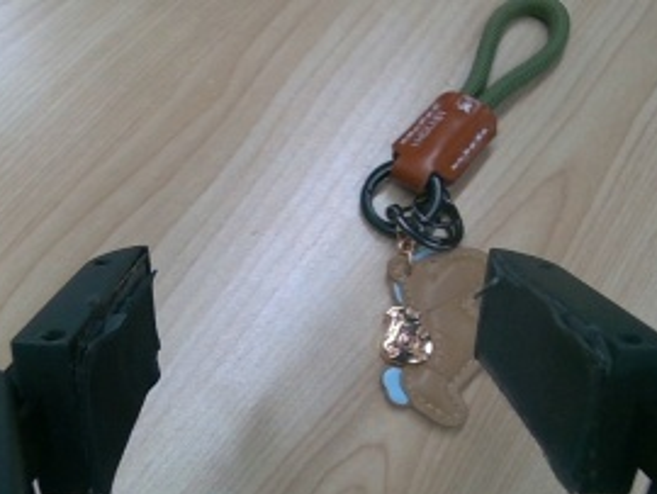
The breadth of the orange-brown tag near (436, 149) is about 24 mm.
The depth of the tan bear-shaped charm is 170 mm.
The estimated length of the orange-brown tag near (436, 149) is 41 mm.
